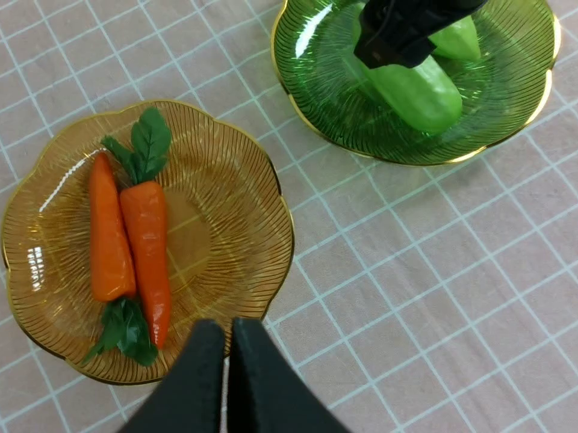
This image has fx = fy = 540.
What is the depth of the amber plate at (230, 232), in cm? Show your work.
True size ≈ 24.7 cm
Edges: (7, 290), (281, 191)
Size in pixels = sqrt((281 - 7)^2 + (290 - 191)^2) = 291 px
Depth = focal length * true size / size in pixels = 540 * 24.7 / 291 = 45.8 cm
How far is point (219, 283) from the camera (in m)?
0.478
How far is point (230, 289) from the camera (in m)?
0.473
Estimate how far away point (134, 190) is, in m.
0.470
